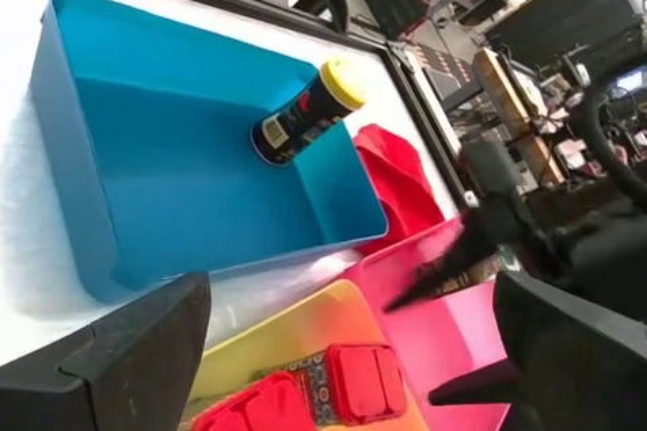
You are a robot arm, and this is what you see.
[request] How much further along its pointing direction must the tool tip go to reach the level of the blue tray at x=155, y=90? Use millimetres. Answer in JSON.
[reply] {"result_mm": 278}
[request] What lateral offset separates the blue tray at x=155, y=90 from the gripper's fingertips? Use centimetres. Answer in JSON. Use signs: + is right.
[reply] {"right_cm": -14.4}
